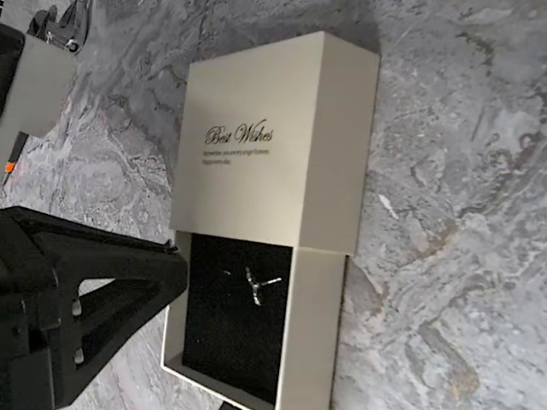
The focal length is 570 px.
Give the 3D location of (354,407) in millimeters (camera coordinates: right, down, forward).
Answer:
(28, 76, 254)

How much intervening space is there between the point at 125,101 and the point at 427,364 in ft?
0.822

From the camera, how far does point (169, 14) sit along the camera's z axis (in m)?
0.371

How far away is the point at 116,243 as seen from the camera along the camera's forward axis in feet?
0.814

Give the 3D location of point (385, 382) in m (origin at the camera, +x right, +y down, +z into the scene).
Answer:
(0.038, 0.064, 0.247)

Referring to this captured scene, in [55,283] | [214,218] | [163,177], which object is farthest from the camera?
[163,177]

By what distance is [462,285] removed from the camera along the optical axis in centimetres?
23.4

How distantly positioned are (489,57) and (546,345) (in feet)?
0.304

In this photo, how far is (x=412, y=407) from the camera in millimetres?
239

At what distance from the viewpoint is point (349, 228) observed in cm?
26.0

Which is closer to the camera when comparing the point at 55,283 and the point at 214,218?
the point at 55,283

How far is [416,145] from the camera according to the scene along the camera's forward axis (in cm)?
25.4

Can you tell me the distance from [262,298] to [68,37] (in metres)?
0.291

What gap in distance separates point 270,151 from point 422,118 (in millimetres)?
56

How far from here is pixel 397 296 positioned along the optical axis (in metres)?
0.249

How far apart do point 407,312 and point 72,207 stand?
274 mm

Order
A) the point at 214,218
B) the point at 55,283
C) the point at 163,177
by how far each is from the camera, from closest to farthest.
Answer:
the point at 55,283 < the point at 214,218 < the point at 163,177

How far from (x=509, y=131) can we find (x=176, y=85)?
0.615ft

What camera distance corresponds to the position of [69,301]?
0.679 feet

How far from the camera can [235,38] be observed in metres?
0.327

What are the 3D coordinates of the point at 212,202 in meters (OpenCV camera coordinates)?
(-0.029, -0.001, 0.270)

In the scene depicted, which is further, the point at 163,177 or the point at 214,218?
the point at 163,177
